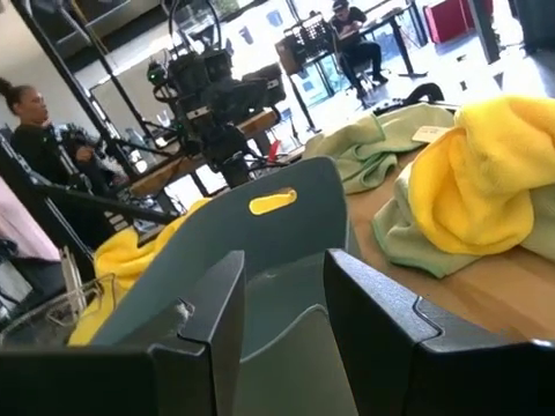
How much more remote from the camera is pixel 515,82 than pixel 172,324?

About 285 centimeters.

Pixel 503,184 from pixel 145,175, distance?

About 195 centimeters.

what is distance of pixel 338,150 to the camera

About 62 centimeters.

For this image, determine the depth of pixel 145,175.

About 201 centimeters.

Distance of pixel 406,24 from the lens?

About 453 centimeters.

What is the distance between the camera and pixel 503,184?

About 27 centimeters.

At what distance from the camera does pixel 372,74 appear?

About 463 centimeters.

